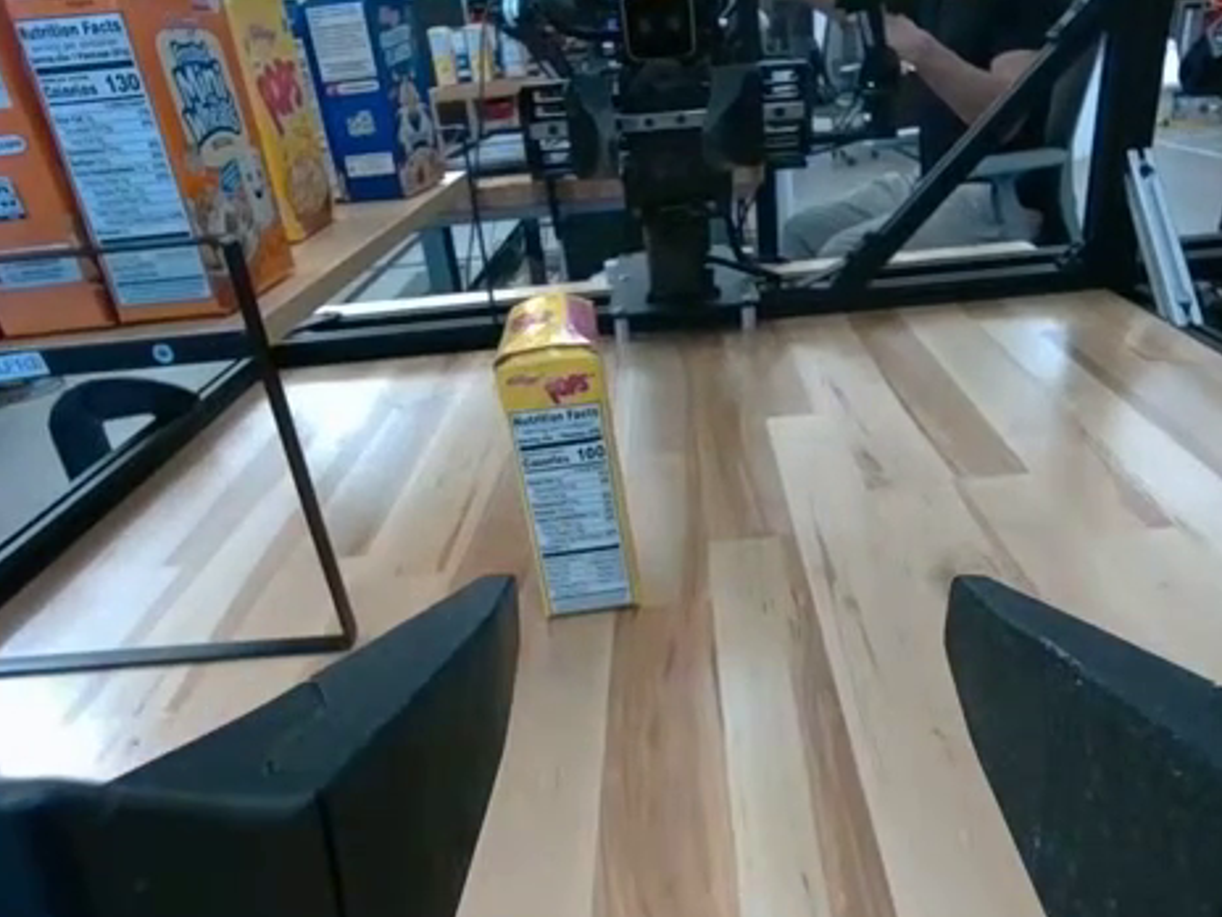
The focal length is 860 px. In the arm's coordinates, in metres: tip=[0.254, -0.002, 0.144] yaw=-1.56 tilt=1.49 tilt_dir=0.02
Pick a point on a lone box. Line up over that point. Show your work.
Lone box: at (562, 488)
Where the gripper would land: below the picture
Gap right in the picture ≈ -0.065 m
Gap up in the picture ≈ 0.225 m
Picture right, in the arm's axes = (cos(yaw), sin(yaw)) = (cos(-1.56), sin(-1.56)) = (0.011, -1.000)
Picture up, in the arm's axes = (-sin(yaw), cos(yaw)) = (1.000, 0.011)
Move = gap right * picture right + gap up * picture up = -0.065 * (0.011, -1.000) + 0.225 * (1.000, 0.011) = (0.224, 0.067) m
New position = tip + move = (0.254, -0.002) + (0.224, 0.067) = (0.478, 0.065) m
Length of the move = sqrt(0.224^2 + 0.067^2) = 0.234 m
Already lined up (within 0.02 m)? 0.234 >= 0.02, so no
